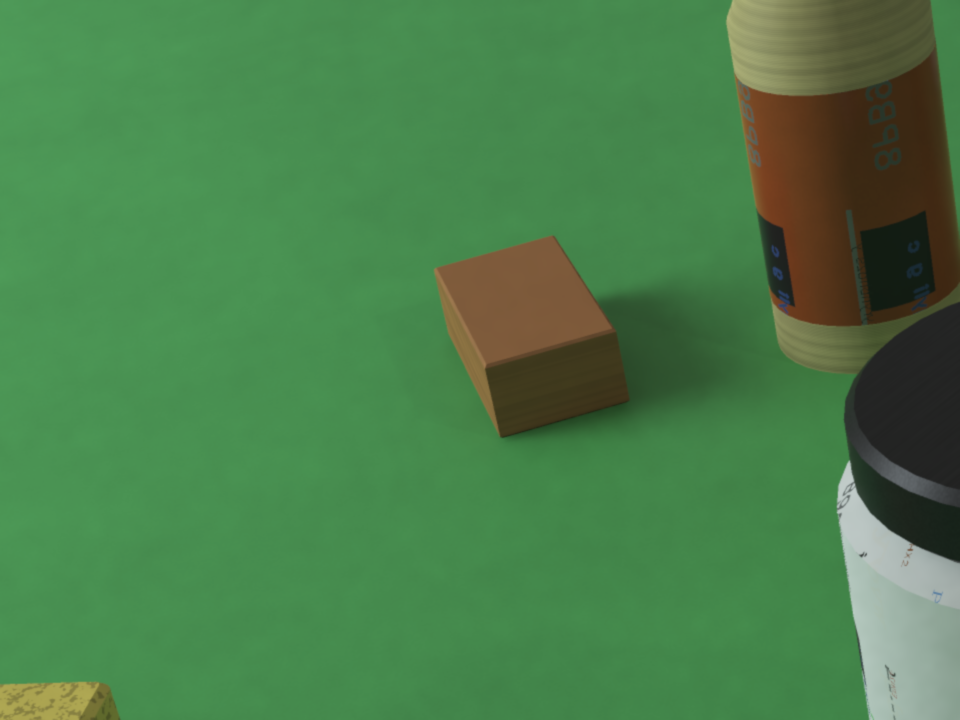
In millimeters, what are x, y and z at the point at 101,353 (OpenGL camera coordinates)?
(-120, 2, -787)

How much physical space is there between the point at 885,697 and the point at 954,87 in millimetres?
435

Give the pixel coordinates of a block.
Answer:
[531, 336]

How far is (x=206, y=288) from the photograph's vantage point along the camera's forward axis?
81.5 cm

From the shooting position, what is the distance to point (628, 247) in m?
0.779

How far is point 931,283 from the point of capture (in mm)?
671

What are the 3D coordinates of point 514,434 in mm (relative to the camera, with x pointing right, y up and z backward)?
(10, -21, -688)

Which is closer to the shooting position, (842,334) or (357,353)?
(842,334)

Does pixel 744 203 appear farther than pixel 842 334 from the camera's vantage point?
Yes

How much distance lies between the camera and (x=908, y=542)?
0.420 meters

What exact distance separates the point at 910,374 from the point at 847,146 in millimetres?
217

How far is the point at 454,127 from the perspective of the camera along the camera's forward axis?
895mm

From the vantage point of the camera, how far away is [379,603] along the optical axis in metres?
0.625

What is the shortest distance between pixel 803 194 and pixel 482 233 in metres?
0.174

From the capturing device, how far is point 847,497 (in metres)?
0.441

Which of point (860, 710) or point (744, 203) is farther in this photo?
point (744, 203)

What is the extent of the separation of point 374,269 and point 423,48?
0.196 meters

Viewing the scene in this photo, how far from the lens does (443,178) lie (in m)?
0.856
